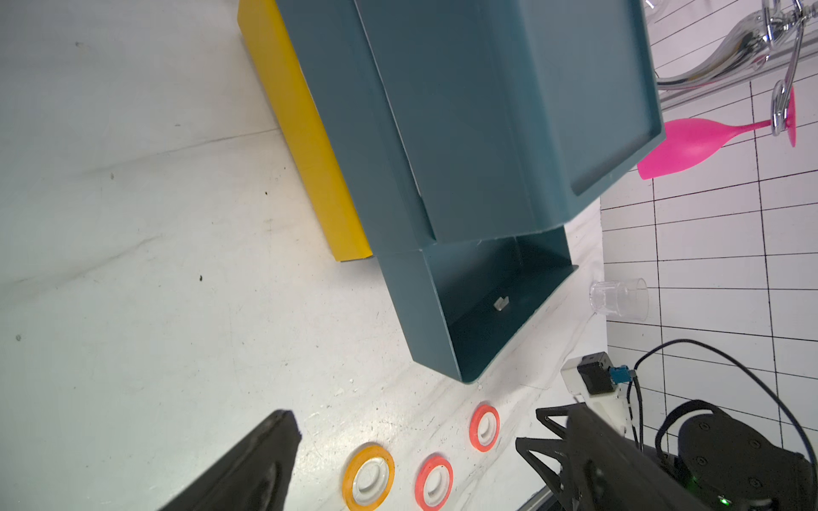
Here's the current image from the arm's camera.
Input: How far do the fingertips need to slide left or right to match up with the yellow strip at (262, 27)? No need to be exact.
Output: 4 in left.
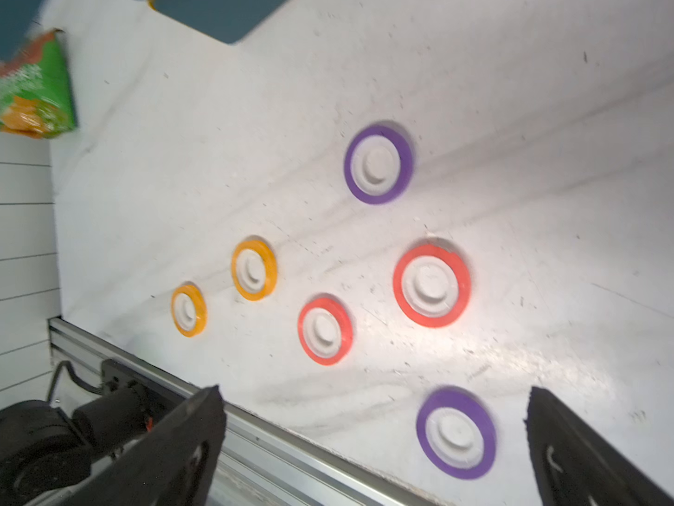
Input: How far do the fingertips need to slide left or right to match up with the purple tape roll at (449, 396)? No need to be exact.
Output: 2 in right.
